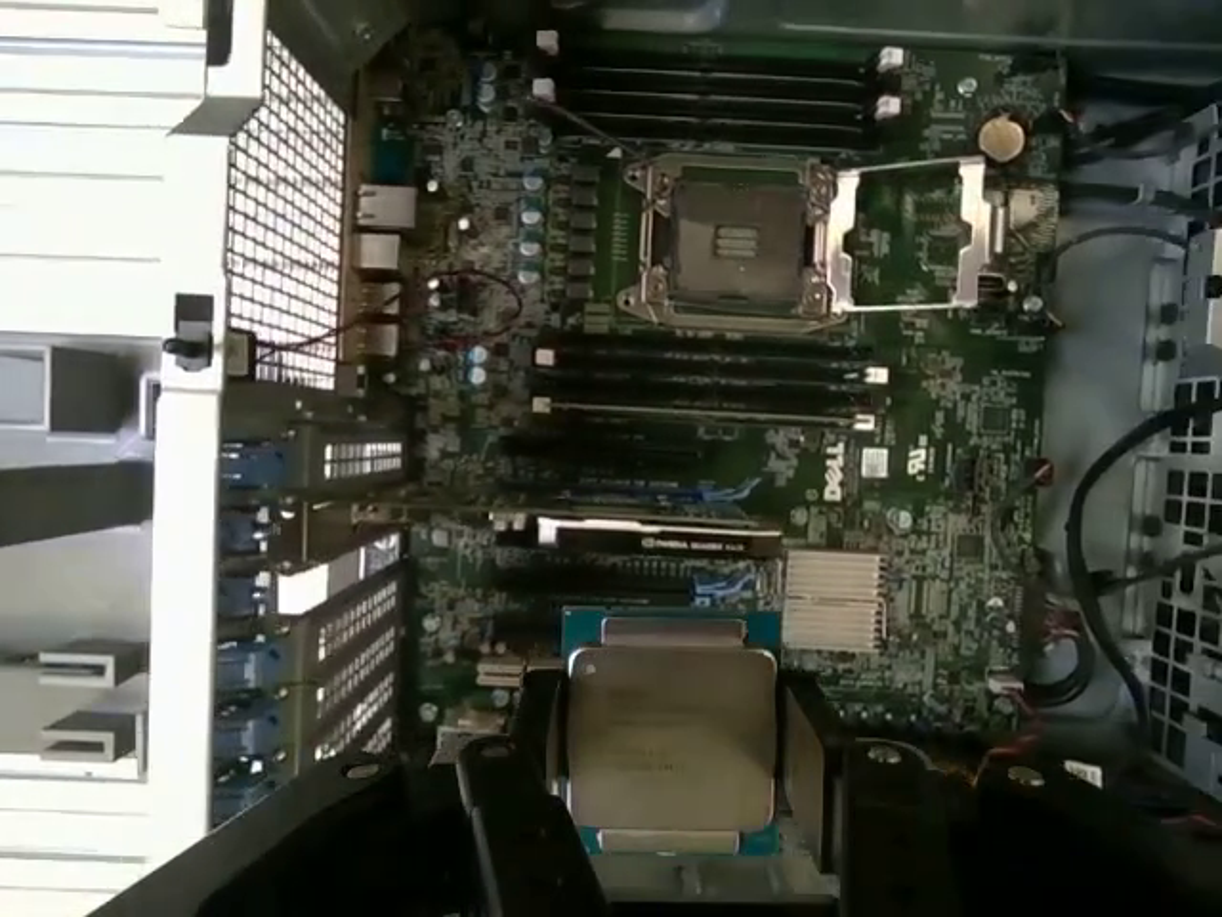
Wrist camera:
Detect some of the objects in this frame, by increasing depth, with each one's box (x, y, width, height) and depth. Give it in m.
1. black cable: [1098, 543, 124, 51], 0.310 m
2. green computer motherboard: [386, 34, 678, 715], 0.335 m
3. metal CPU socket: [670, 181, 136, 123], 0.336 m
4. silver heatsink: [783, 550, 103, 103], 0.338 m
5. black cable: [987, 462, 65, 117], 0.342 m
6. black cable: [1023, 632, 73, 77], 0.343 m
7. black cable: [1067, 67, 132, 40], 0.347 m
8. black cable: [1069, 120, 153, 46], 0.347 m
9. black cable: [1062, 181, 154, 41], 0.351 m

